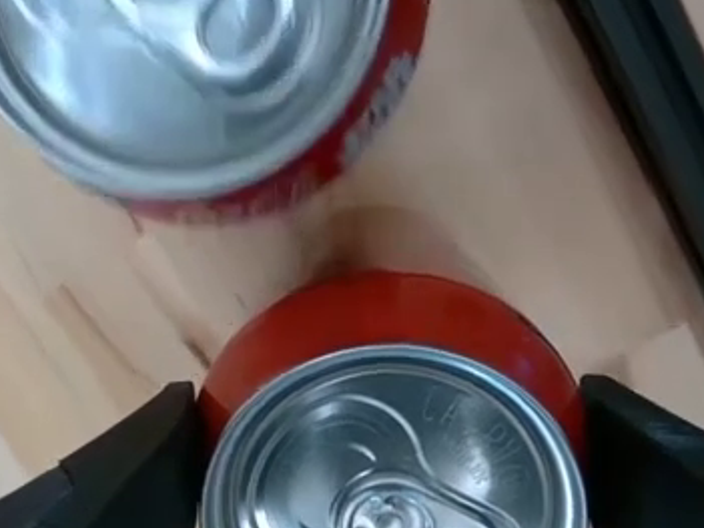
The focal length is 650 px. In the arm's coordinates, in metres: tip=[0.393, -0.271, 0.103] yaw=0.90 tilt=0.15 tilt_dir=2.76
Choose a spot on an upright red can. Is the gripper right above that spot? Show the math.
Upright red can: at (388, 480)
Where the gripper would land: (368, 418)
Offset right in the picture ~ 0.001 m
Offset up in the picture ~ 0.002 m
Picture right, in the arm's axes = (cos(yaw), sin(yaw)) = (cos(0.90), sin(0.90)) = (0.622, 0.783)
Picture up, in the arm's axes = (-sin(yaw), cos(yaw)) = (-0.783, 0.622)
Move = offset right * picture right + offset up * picture up = 0.001 * (0.622, 0.783) + 0.002 * (-0.783, 0.622) = (-0.001, 0.002) m
New position = tip + move = (0.393, -0.271) + (-0.001, 0.002) = (0.392, -0.269) m
Length of the move = sqrt((-0.001)**2 + 0.002**2) = 0.002 m
Lined up (within 0.02 m)? 0.002 < 0.02, so yes
